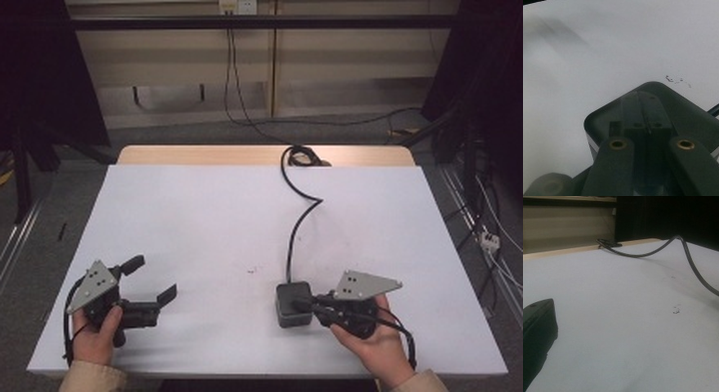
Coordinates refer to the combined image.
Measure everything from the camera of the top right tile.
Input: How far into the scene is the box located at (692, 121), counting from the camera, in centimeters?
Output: 9.9 centimeters
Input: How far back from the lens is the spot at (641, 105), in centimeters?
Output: 9.4 centimeters
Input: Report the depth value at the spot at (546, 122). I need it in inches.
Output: 7.8 inches
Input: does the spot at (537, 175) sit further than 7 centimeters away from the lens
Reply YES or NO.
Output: YES
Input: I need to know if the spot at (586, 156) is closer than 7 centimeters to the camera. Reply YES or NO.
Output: NO
